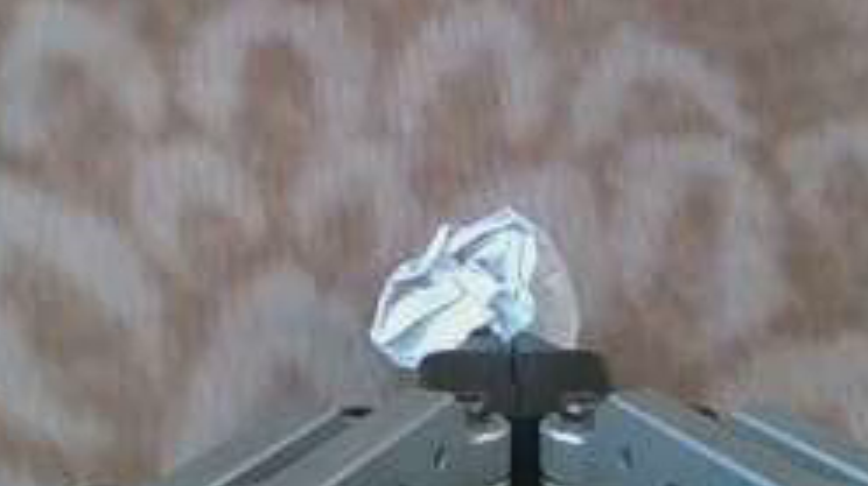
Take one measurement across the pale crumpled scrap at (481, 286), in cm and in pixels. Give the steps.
Physical size ≈ 3.3 cm
Edges: (378, 301), (568, 274)
Size in the image = √((568 - 378)² + (301 - 274)²) = 192 px
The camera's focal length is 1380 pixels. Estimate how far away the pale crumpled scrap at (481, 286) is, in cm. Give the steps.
Depth = focal length × physical size / size in the image = 1380 × 3.3 / 192 = 23.7 cm
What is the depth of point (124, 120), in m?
0.276
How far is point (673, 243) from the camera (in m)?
0.265
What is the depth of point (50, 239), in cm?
25.1
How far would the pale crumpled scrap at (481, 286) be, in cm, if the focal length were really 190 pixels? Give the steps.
Depth = focal length × physical size / size in the image = 190 × 3.3 / 192 = 3.3 cm
